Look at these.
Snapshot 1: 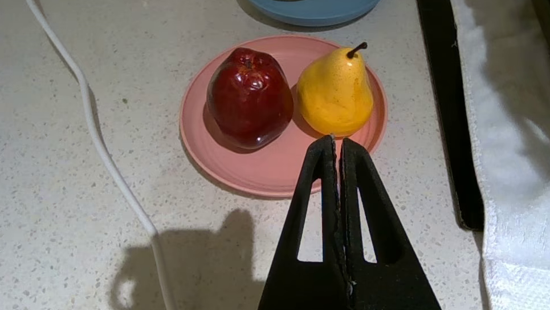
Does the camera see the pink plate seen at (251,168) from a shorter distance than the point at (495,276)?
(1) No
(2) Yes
1
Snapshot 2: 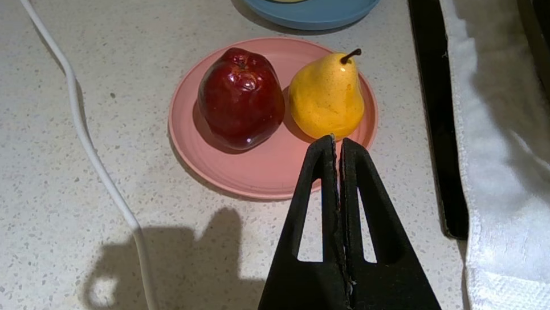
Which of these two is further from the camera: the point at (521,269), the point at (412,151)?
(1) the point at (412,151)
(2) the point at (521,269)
1
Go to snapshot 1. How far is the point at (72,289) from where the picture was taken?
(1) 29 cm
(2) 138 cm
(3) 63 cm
1
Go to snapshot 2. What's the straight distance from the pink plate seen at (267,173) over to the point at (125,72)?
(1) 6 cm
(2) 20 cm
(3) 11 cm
2
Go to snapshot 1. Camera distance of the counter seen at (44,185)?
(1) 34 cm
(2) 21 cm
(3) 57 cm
1
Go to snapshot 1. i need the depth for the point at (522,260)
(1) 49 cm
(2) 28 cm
2
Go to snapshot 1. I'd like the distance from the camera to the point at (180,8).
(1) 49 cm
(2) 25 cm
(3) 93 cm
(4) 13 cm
1
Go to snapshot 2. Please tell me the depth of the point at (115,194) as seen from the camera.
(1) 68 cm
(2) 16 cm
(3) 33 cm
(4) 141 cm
3
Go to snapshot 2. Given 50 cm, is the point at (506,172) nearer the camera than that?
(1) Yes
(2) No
1
